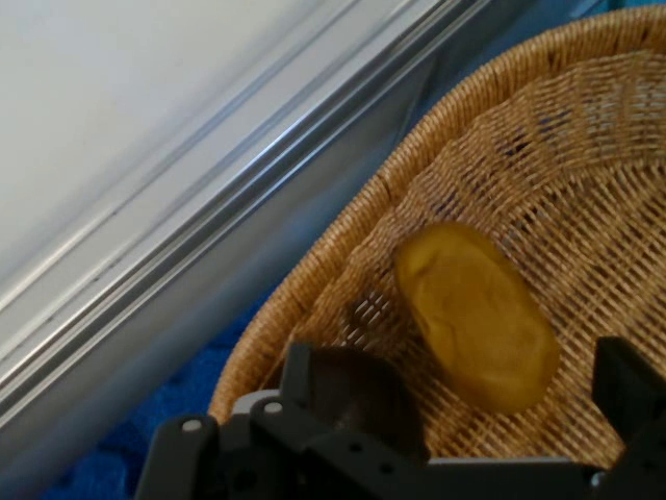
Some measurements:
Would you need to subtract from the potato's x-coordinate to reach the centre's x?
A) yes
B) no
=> A)
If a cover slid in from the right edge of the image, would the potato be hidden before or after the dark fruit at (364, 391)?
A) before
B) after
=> A)
